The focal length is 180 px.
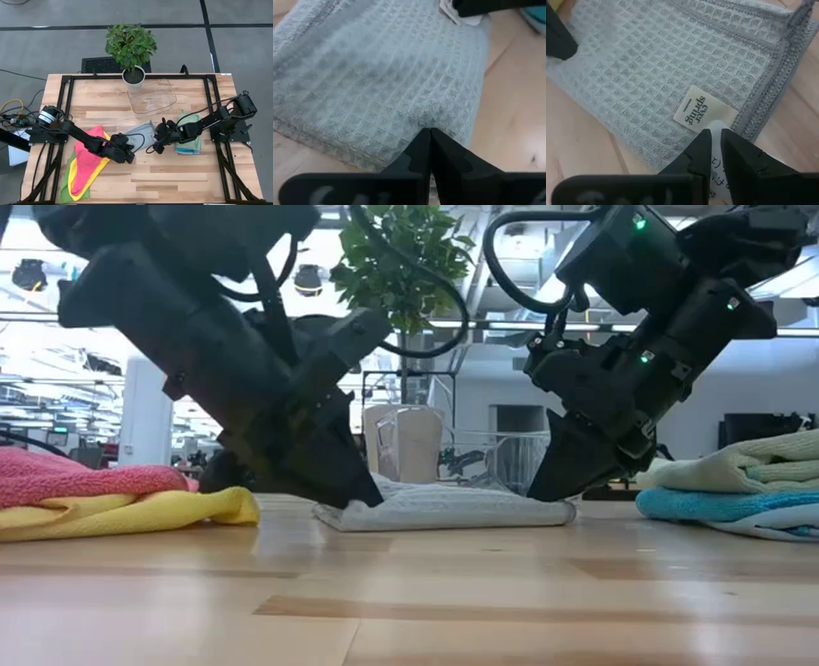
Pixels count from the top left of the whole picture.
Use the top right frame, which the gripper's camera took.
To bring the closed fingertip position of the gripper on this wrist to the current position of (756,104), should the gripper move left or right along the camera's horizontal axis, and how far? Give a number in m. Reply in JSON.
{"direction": "right", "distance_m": 0.025}

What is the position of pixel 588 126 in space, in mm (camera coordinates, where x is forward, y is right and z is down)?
(138, -67, 17)

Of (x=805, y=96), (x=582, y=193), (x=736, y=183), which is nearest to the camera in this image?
(x=582, y=193)

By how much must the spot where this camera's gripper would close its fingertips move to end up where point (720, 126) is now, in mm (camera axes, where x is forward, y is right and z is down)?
(2, 3, -5)

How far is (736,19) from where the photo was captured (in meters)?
0.126

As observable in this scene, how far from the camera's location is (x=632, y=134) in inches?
4.75

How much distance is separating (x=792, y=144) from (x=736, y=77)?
5.2cm

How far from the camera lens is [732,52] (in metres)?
0.124

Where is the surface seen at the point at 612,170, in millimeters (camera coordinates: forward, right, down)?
(123, -45, 44)

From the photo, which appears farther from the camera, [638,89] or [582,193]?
[638,89]

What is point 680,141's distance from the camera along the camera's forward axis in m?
0.113

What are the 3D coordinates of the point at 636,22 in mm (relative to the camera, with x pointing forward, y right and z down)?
(152, -36, -64)

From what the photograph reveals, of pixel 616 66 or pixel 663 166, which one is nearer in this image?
pixel 663 166

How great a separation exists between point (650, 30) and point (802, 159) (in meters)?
0.137

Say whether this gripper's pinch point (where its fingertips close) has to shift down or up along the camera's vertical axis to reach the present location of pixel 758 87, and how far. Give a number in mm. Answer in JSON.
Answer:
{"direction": "up", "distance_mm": 29}

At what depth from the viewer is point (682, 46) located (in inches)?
5.35

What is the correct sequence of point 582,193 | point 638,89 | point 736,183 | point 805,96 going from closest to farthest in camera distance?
1. point 582,193
2. point 736,183
3. point 805,96
4. point 638,89

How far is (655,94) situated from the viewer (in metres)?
0.127

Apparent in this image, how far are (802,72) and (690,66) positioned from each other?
0.242 feet

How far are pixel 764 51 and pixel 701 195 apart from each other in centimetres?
10.2

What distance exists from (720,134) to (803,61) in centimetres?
7.4

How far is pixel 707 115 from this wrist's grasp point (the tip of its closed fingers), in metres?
0.013

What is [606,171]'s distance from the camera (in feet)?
0.405

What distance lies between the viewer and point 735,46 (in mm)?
125

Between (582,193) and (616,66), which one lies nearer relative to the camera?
(582,193)

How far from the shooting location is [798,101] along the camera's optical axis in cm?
10.8

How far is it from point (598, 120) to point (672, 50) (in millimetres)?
73
